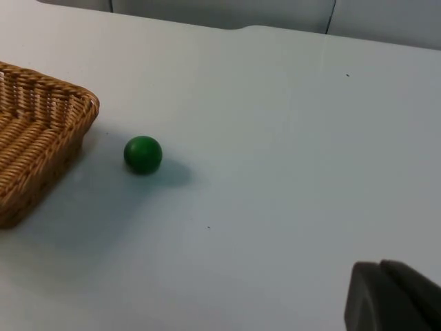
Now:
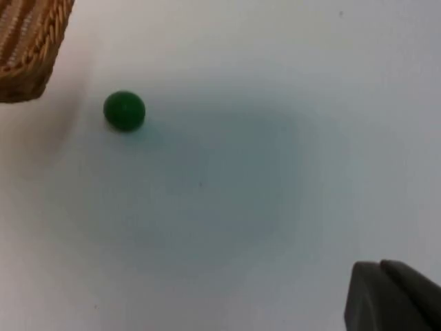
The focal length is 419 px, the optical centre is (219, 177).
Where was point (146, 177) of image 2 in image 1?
[158, 217]
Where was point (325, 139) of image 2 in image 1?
[328, 191]
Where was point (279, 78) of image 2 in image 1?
[286, 134]
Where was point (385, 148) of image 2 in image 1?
[385, 203]
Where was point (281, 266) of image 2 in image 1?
[284, 309]
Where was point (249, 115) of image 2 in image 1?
[257, 166]
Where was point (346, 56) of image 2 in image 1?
[349, 118]
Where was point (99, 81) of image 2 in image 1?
[120, 129]
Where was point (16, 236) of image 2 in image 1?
[30, 265]
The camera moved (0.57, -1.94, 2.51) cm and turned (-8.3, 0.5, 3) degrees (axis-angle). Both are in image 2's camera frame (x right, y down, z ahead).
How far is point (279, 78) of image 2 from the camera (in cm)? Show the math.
In image 1: (286, 134)
Lens distortion: small
Corrected for the turn = (286, 134) rotated by (8.3, -0.5, -3) degrees = (280, 68)
Disparity in y = 68 - 78 = -10 px
Pixels from centre = 68 - 177 = -109 px
Depth = (focal length · move down - pixels from centre · move ahead) / disparity = (419 · (-1.94) - (-109) · 2.51) / (-10) = (-812.86 - (-273.59)) / (-10) = -539.27 / (-10) = 53.9 cm
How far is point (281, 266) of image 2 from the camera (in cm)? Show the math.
In image 1: (284, 309)
Lens distortion: small
Corrected for the turn = (284, 309) rotated by (8.3, -0.5, -3) degrees = (283, 241)
Disparity in y = 241 - 266 = -25 px
Pixels from centre = 241 - 177 = 64 px
Depth = (focal length · move down - pixels from centre · move ahead) / disparity = (419 · (-1.94) - 64 · 2.51) / (-25) = (-812.86 - 160.64) / (-25) = -973.5 / (-25) = 38.9 cm
